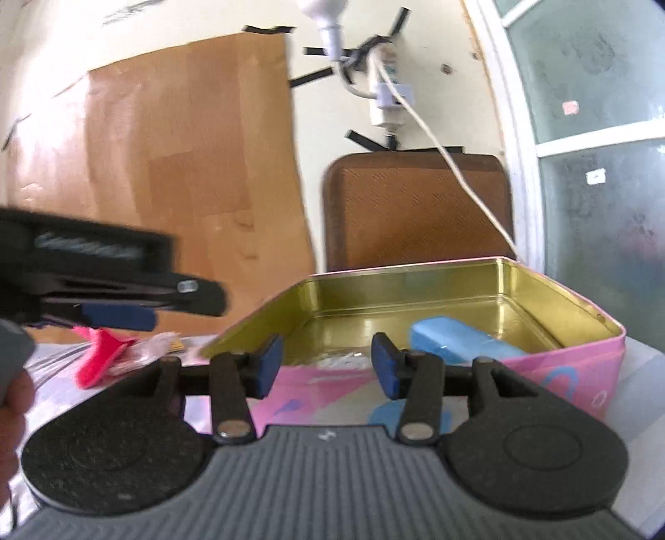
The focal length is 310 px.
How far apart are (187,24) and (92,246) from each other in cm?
61.4

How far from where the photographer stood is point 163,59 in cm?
40.5

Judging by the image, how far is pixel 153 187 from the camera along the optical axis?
0.462 m

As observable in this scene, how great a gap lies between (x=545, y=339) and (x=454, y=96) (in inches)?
18.00

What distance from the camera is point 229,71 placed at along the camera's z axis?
430mm

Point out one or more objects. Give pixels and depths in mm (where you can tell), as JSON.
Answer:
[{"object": "frosted glass door", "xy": [603, 166]}, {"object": "cardboard sheet", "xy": [187, 166], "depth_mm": 462}]

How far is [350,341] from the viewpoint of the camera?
1.223 feet

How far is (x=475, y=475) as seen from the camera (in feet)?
0.135

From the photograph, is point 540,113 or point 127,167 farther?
point 127,167

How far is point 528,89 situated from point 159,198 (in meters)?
0.682

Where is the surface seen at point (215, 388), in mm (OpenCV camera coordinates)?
(-28, 30, 71)

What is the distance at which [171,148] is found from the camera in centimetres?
45.0

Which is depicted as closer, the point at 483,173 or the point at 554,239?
the point at 554,239

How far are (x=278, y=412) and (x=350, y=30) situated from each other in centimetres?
60.5

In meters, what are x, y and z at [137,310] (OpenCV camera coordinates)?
(-0.128, 0.028, 0.179)

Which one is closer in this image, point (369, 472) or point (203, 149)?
point (369, 472)

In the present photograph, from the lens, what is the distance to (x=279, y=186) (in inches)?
19.09

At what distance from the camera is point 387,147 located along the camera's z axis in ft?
1.578
